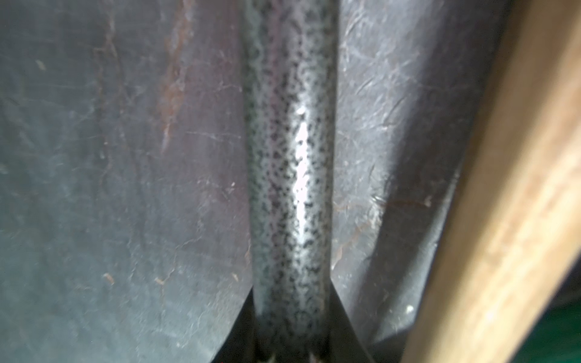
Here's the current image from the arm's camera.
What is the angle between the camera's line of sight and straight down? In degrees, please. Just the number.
23
